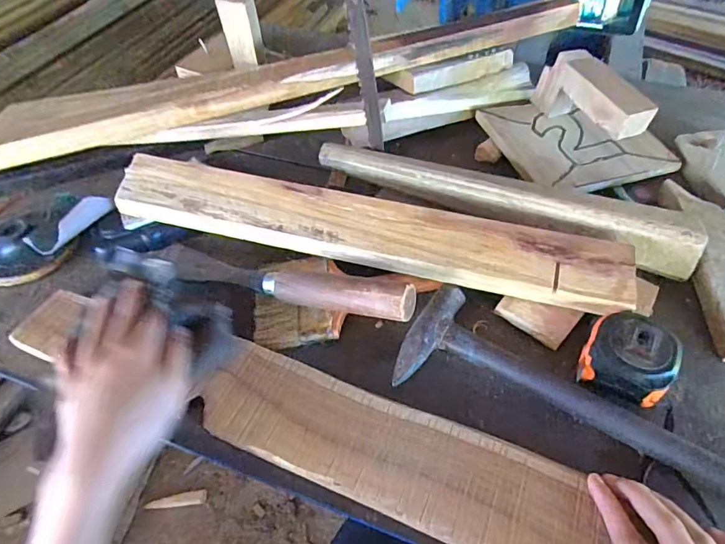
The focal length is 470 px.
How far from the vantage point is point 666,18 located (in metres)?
2.230

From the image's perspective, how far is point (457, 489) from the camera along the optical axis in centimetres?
30.4

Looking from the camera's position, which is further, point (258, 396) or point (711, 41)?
point (711, 41)

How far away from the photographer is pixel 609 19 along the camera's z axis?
72.1 cm

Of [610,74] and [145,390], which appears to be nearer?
[145,390]

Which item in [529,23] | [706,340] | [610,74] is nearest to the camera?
[706,340]

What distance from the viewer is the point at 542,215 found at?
1.363 ft

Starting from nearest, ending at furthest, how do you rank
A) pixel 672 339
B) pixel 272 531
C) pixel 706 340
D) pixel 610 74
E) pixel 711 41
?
pixel 672 339
pixel 706 340
pixel 610 74
pixel 272 531
pixel 711 41

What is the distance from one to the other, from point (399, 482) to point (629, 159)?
1.352 feet

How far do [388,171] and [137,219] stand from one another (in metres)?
0.247

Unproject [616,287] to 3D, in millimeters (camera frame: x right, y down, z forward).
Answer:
(201, 12, 358)

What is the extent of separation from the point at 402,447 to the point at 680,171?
1.421ft

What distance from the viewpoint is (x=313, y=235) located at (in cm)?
41.4

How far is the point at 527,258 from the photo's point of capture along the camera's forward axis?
38.1cm

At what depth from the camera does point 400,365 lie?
0.363 m

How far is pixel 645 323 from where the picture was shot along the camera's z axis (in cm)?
33.7

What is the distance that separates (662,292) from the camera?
0.405m

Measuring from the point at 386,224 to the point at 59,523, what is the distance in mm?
297

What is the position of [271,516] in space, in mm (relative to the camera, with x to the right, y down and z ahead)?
(-187, 509, 1000)

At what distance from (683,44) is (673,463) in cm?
247.0

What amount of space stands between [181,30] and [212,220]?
5.188 ft

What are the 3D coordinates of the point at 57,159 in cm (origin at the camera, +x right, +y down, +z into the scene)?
(-33.5, -12.5, 54.9)

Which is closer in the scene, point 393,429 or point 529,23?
point 393,429
